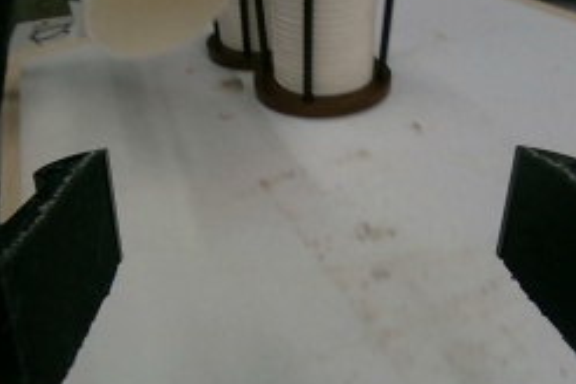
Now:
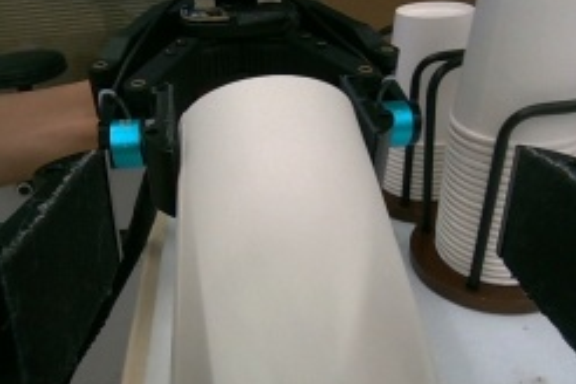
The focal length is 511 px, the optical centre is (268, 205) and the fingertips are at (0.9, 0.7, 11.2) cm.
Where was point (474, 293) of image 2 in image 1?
[309, 105]
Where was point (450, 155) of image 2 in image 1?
out of view
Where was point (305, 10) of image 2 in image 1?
out of view
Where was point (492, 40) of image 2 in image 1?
out of view
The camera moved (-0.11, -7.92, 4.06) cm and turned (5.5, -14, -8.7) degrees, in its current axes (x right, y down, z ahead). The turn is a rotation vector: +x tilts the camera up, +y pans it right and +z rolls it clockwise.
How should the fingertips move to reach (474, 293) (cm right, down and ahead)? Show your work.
Same point in image 1: (309, 105)
Lens distortion: small
Without the rotation = (309, 105) rotated by (-5.5, 14, 8.7) degrees = (450, 169)
Shift in y = 169 - 293 = -124 px
Pixels from centre = 169 - 205 = -36 px
Depth = (focal length × move down - pixels from centre × move ahead) / shift = (511 × (-7.92) - (-36) × 4.06) / (-124) = (-4047.12 - (-146.16)) / (-124) = -3900.96 / (-124) = 31.5 cm
Right of the camera = (x - centre x) × depth / focal length = (474 - 268) × 31.5 / 511 = 12.7 cm
Down from the camera = (y - centre y) × depth / focal length = (293 - 205) × 31.5 / 511 = 5.4 cm
Offset = (right, down, depth) - fingertips = (12.7, 5.4, 31.5) - (0.9, 0.7, 11.2) = (11.8, 4.7, 20.3) cm
Between the fingers? no
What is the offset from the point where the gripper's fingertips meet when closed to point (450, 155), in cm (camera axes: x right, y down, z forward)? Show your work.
Same point in image 1: out of view, so can't triangulate
Estimated depth ≈ 30.0 cm
Right of the camera = (x - centre x) × depth / focal length = (450 - 268) × 30.0 / 511 = 10.7 cm
Down from the camera = (y - centre y) × depth / focal length = (155 - 205) × 30.0 / 511 = -2.9 cm
Offset = (right, down, depth) - fingertips = (10.7, -2.9, 30.0) - (0.9, 0.7, 11.2) = (9.8, -3.6, 18.8) cm
Between the fingers? no
